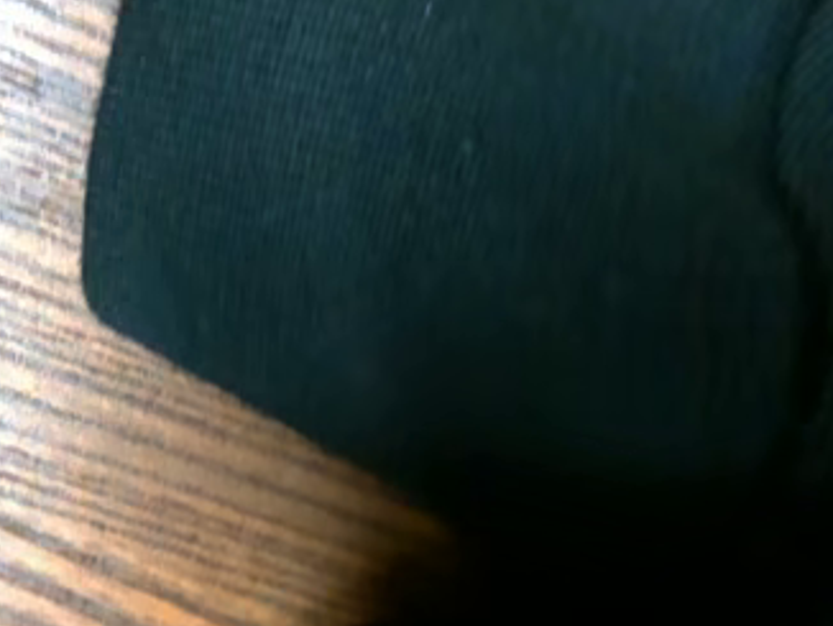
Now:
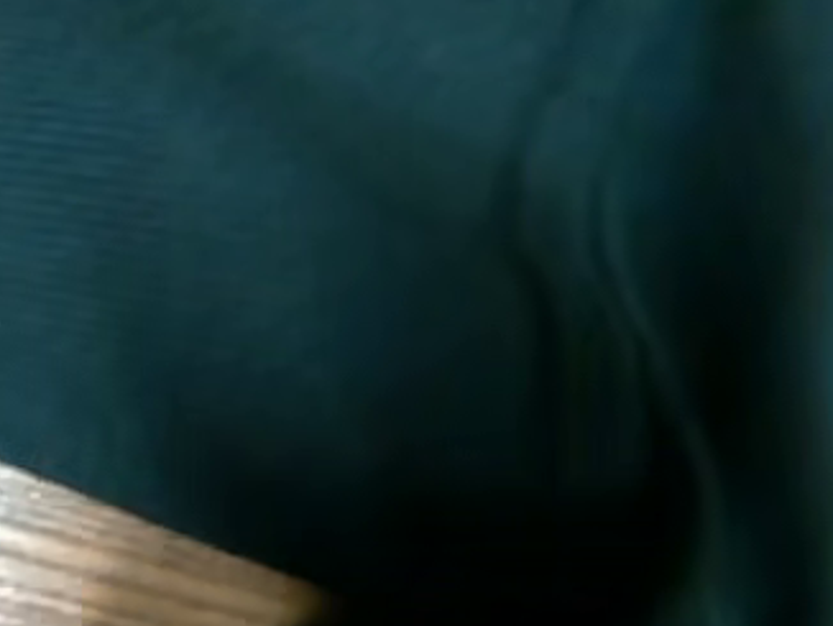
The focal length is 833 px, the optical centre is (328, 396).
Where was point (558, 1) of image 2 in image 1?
out of view
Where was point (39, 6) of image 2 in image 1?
out of view
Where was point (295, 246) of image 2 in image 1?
[500, 110]
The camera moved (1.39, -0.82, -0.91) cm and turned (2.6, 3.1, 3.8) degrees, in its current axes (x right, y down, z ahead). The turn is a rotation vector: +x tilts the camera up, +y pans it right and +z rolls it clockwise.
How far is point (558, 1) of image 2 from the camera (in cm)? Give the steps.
Match in image 1: out of view, so can't triangulate
Depth by eye ≈ 8.7 cm
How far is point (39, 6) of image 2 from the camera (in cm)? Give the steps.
Match in image 1: out of view, so can't triangulate
Depth by eye ≈ 8.2 cm
